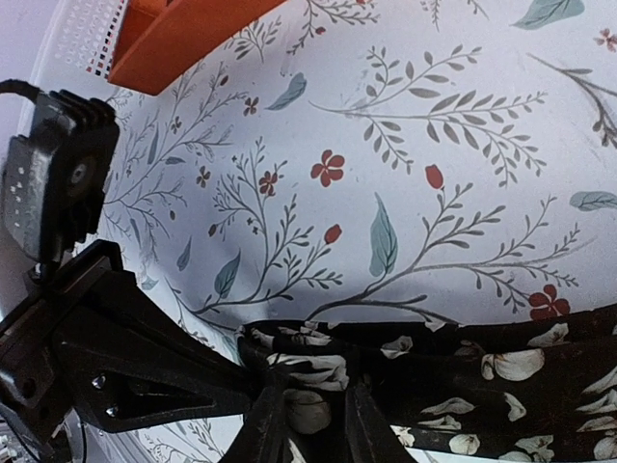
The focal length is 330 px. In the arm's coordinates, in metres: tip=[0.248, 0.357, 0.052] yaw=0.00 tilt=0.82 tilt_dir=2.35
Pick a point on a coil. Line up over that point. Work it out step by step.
Coil: pixel (313, 370)
Where the gripper would land: (339, 384)
Gap right in the image ≈ -0.008 m
Gap up in the image ≈ 0.004 m
Image right, in the arm's axes = (cos(yaw), sin(yaw)) = (cos(0.00), sin(0.00)) = (1.000, 0.000)
Image up, in the arm's axes = (-sin(yaw), cos(yaw)) = (0.000, 1.000)
Move = gap right · image right + gap up · image up = -0.008 · (1.000, 0.000) + 0.004 · (0.000, 1.000) = (-0.008, 0.004) m
Target = tip + move = (0.248, 0.357) + (-0.008, 0.004) = (0.240, 0.361) m
Length of the move = √((-0.008)² + 0.004²) = 0.009 m
Lined up before the move (within 0.02 m)? 0.009 < 0.02, so yes
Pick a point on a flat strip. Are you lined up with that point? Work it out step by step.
Flat strip: pixel (501, 376)
Where the gripper would land: (339, 384)
Gap right in the image ≈ 0.053 m
Gap up in the image ≈ 0.004 m
Image right, in the arm's axes = (cos(yaw), sin(yaw)) = (cos(0.00), sin(0.00)) = (1.000, 0.000)
Image up, in the arm's axes = (-sin(yaw), cos(yaw)) = (0.000, 1.000)
Move = gap right · image right + gap up · image up = 0.053 · (1.000, 0.000) + 0.004 · (0.000, 1.000) = (0.053, 0.004) m
Target = tip + move = (0.248, 0.357) + (0.053, 0.004) = (0.301, 0.361) m
Length of the move = √(0.053² + 0.004²) = 0.053 m
Lined up (within 0.02 m)? 0.053 ≥ 0.02, so no
